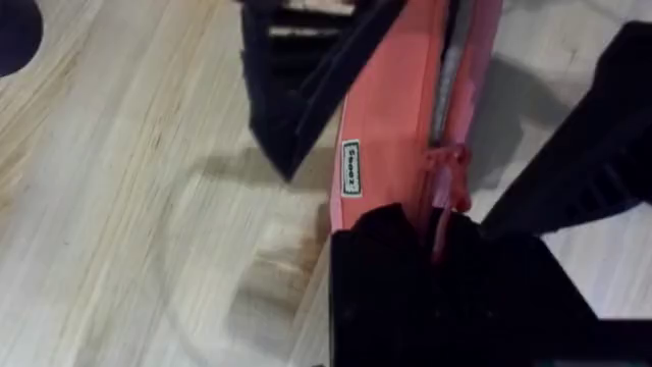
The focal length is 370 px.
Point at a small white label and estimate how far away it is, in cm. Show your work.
Location: (351, 182)
Edges: (351, 140), (351, 197)
Span in pixels = 197 - 140 = 57 px
Actual span: about 3.2 cm
Distance from the camera = focal length * actual span / span in pixels = 370 * 3.2 / 57 = 20.8 cm
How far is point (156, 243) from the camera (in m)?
0.277
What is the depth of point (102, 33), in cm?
28.1
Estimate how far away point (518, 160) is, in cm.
28.3
